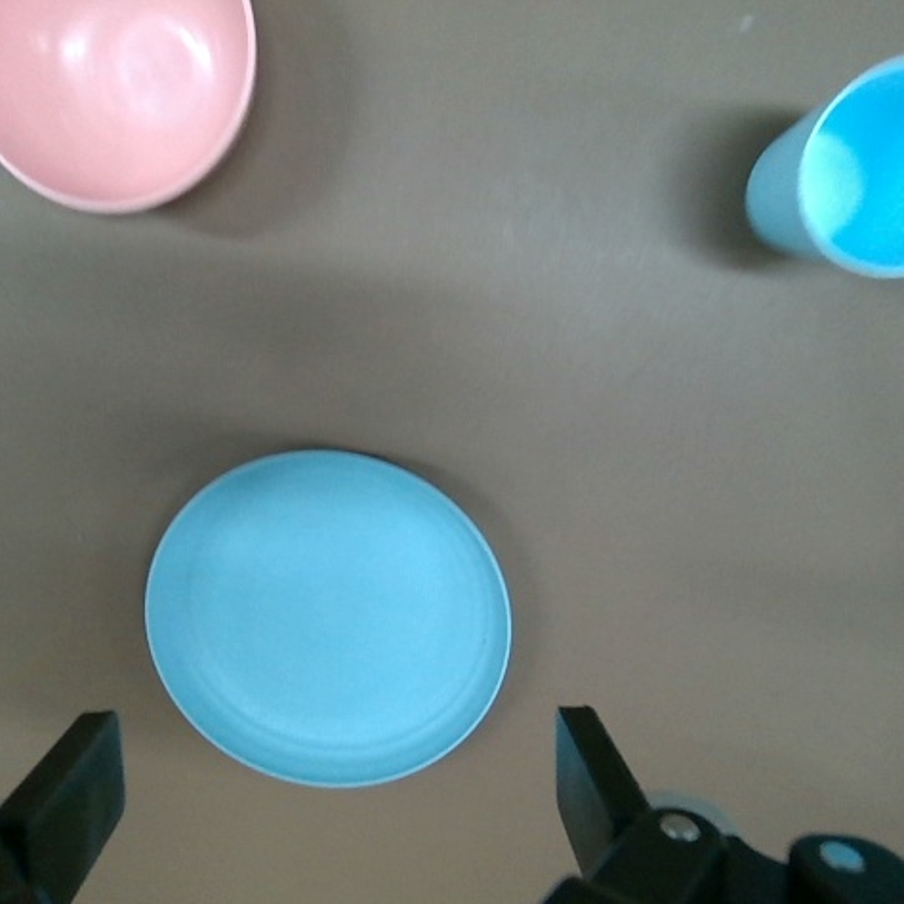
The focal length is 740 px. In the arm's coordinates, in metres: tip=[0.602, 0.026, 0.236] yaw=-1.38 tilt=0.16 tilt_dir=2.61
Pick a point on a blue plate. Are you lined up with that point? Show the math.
Blue plate: at (328, 616)
Going straight down, the gripper lands at: (412, 455)
Error right in the picture ≈ -0.049 m
Error up in the picture ≈ -0.095 m
Picture right, in the arm's axes = (cos(yaw), sin(yaw)) = (cos(-1.38), sin(-1.38)) = (0.190, -0.982)
Picture up, in the arm's axes = (-sin(yaw), cos(yaw)) = (0.982, 0.190)
Move = error right * picture right + error up * picture up = -0.049 * (0.190, -0.982) + (-0.095) * (0.982, 0.190) = (-0.103, 0.030) m
Goal = tip + move = (0.602, 0.026) + (-0.103, 0.030) = (0.499, 0.056) m
Distance to move = sqrt((-0.103)^2 + 0.030^2) = 0.107 m
Lined up (within 0.02 m)? 0.107 >= 0.02, so no
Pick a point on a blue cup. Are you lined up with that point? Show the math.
Blue cup: at (876, 164)
Going straight down, the gripper lands at: (412, 455)
Error right in the picture ≈ 0.213 m
Error up in the picture ≈ 0.142 m
Picture right, in the arm's axes = (cos(yaw), sin(yaw)) = (cos(-1.38), sin(-1.38)) = (0.190, -0.982)
Picture up, in the arm's axes = (-sin(yaw), cos(yaw)) = (0.982, 0.190)
Move = error right * picture right + error up * picture up = 0.213 * (0.190, -0.982) + 0.142 * (0.982, 0.190) = (0.180, -0.182) m
Goal = tip + move = (0.602, 0.026) + (0.180, -0.182) = (0.782, -0.156) m
Distance to move = sqrt(0.180^2 + (-0.182)^2) = 0.256 m
Lined up (within 0.02 m)? 0.256 >= 0.02, so no
